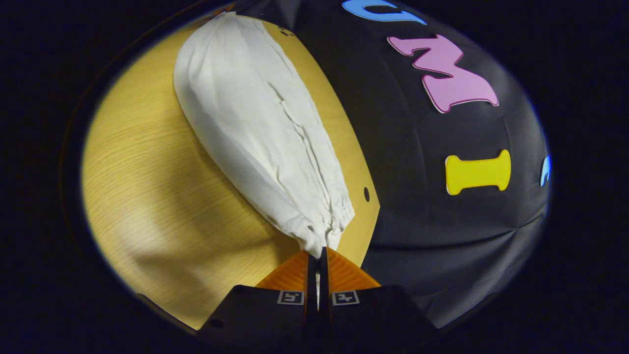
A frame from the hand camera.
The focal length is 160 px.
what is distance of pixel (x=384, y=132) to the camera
around 51.8 cm
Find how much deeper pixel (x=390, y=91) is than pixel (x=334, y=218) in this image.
around 13.5 cm
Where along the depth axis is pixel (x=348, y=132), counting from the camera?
around 54.1 cm
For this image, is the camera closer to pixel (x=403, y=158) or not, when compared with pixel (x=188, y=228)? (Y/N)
N
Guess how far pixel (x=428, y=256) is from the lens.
around 47.2 cm
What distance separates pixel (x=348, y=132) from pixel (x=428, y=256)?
around 67.7 cm
